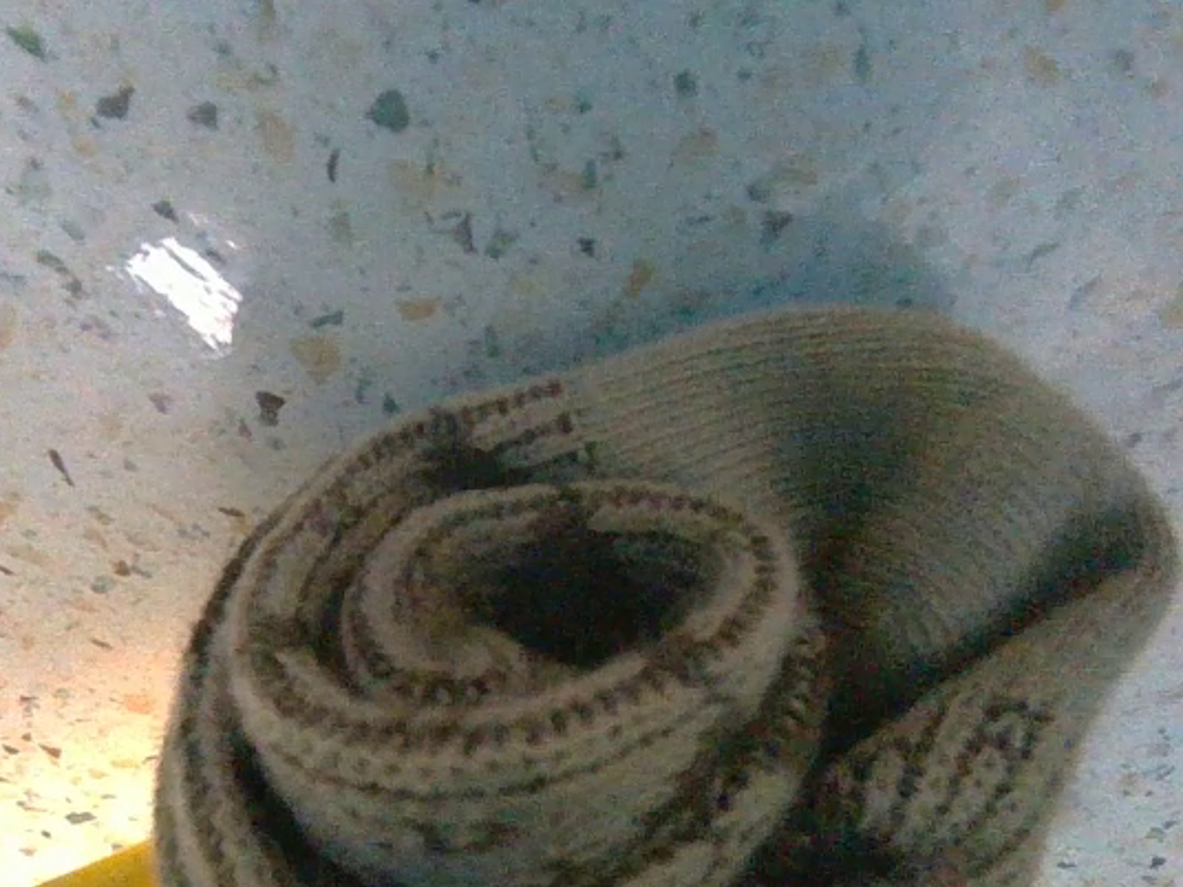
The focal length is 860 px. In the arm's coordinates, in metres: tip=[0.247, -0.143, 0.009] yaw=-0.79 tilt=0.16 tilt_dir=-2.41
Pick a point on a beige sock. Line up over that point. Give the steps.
Beige sock: at (647, 698)
Spot straight below the gripper: (511, 767)
Gap right in the image: about 0.008 m
Gap up in the image: about 0.042 m
Image right, in the arm's axes = (cos(yaw), sin(yaw)) = (cos(-0.79), sin(-0.79)) = (0.704, -0.710)
Image up, in the arm's axes = (-sin(yaw), cos(yaw)) = (0.710, 0.704)
Move = gap right * image right + gap up * image up = 0.008 * (0.704, -0.710) + 0.042 * (0.710, 0.704) = (0.035, 0.024) m
New position = tip + move = (0.247, -0.143) + (0.035, 0.024) = (0.282, -0.119) m
Distance to move = sqrt(0.035^2 + 0.024^2) = 0.042 m
Lined up to begin with (within 0.02 m)? 0.042 >= 0.02, so no
